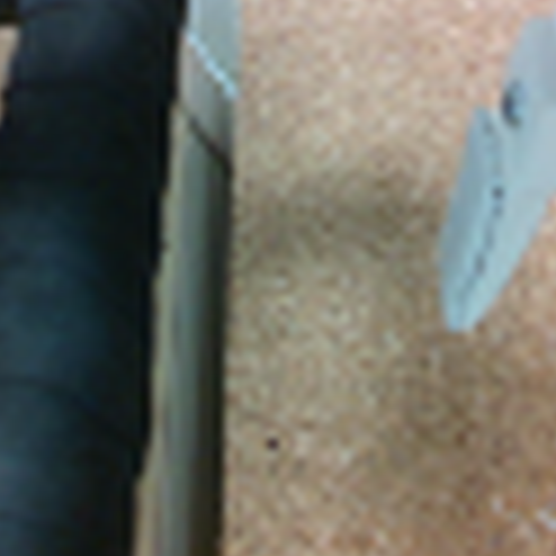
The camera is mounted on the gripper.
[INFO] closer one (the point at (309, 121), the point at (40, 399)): The point at (40, 399).
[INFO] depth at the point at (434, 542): 10.0 in.
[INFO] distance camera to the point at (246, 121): 14.4 in.
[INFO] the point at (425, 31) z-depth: 13.9 in.
